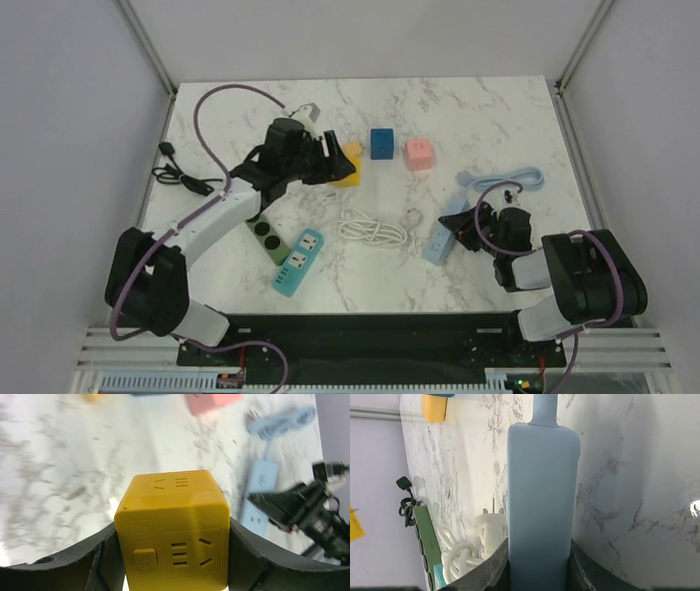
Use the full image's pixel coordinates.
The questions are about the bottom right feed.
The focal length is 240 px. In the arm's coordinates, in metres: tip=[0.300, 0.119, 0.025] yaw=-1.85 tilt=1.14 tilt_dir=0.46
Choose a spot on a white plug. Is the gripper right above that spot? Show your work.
White plug: at (494, 526)
Spot straight below the gripper: (561, 538)
Offset right in the picture: about -0.054 m
Offset up in the picture: about 0.002 m
Picture right, in the arm's axes = (cos(yaw), sin(yaw)) = (cos(-1.85), sin(-1.85)) = (-0.276, -0.961)
Picture up, in the arm's axes = (-sin(yaw), cos(yaw)) = (0.961, -0.276)
Move = offset right * picture right + offset up * picture up = -0.054 * (-0.276, -0.961) + 0.002 * (0.961, -0.276) = (0.017, 0.051) m
Goal = tip + move = (0.300, 0.119) + (0.017, 0.051) = (0.317, 0.170) m
Distance to move = sqrt(0.017^2 + 0.051^2) = 0.054 m
Lined up (within 0.02 m)? 0.054 >= 0.02, so no
